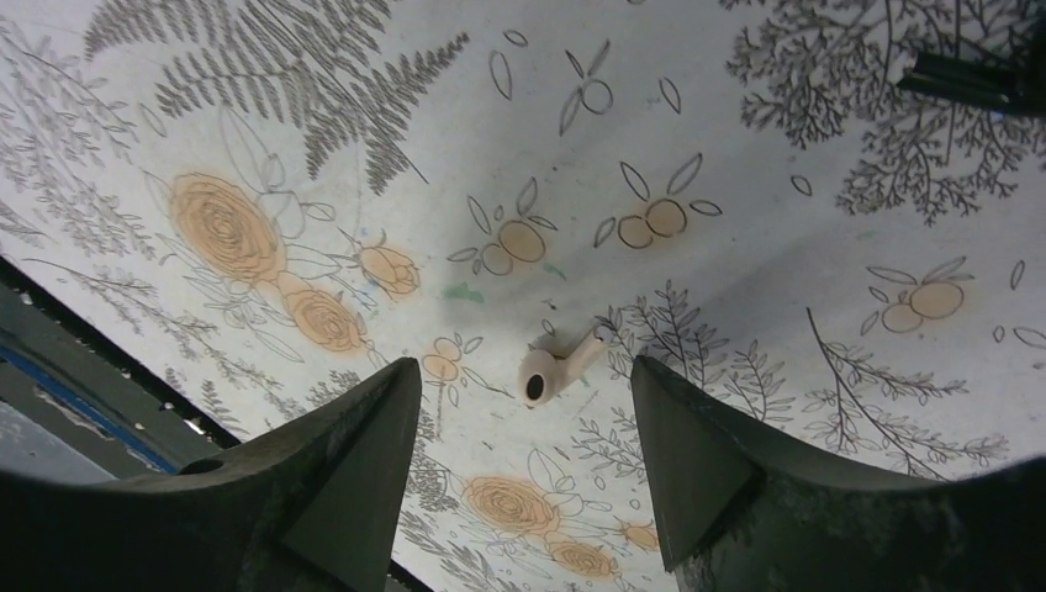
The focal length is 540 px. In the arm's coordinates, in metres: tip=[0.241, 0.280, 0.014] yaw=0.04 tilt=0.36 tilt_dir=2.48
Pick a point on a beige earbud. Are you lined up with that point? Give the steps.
Beige earbud: at (550, 373)
Going straight down, the gripper lands at: (531, 351)
Gap right in the picture ≈ 0.007 m
Gap up in the picture ≈ -0.003 m
Picture right, in the arm's axes = (cos(yaw), sin(yaw)) = (cos(0.04), sin(0.04)) = (0.999, 0.040)
Picture up, in the arm's axes = (-sin(yaw), cos(yaw)) = (-0.040, 0.999)
Move = gap right * picture right + gap up * picture up = 0.007 * (0.999, 0.040) + (-0.003) * (-0.040, 0.999) = (0.007, -0.003) m
Target = tip + move = (0.241, 0.280) + (0.007, -0.003) = (0.248, 0.277) m
Length of the move = sqrt(0.007^2 + (-0.003)^2) = 0.008 m
Lined up (within 0.02 m)? 0.008 < 0.02, so yes
